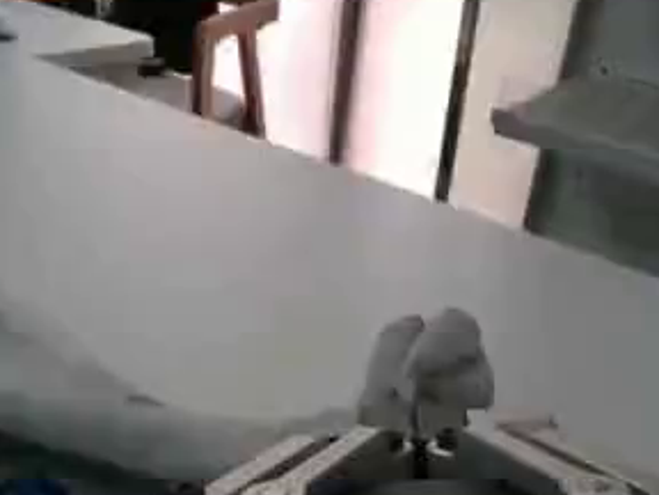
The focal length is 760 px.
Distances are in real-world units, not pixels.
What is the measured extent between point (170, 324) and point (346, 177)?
0.870 feet

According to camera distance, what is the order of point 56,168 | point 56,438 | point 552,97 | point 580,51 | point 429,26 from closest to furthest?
1. point 56,438
2. point 56,168
3. point 552,97
4. point 580,51
5. point 429,26

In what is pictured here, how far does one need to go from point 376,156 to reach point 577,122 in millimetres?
988

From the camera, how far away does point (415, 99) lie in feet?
6.272

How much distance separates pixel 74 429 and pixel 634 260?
1.310 metres

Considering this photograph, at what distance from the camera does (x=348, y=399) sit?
0.382 meters

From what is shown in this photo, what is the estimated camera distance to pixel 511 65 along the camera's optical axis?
5.107 ft

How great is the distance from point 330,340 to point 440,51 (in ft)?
4.983

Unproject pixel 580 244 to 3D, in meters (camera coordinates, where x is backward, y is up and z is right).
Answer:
(-1.475, 0.007, 0.500)

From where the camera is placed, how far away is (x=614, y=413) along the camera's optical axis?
1.260 feet

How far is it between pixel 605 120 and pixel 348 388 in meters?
0.869

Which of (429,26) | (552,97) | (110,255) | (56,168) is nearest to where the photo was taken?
(110,255)

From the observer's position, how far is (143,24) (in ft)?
6.498

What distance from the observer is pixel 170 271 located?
1.576 feet

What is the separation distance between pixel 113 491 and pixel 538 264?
336mm

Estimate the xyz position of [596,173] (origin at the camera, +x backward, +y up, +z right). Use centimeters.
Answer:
(-142.1, 14.3, 51.3)

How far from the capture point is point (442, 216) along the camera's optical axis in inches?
23.54

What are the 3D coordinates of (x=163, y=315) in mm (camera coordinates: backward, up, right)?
(-435, -38, -92)

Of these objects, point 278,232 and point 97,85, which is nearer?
point 278,232

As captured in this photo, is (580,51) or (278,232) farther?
(580,51)

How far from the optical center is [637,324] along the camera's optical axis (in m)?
0.470

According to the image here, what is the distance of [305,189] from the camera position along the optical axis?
62.2 cm

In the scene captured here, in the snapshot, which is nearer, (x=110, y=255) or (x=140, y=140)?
(x=110, y=255)
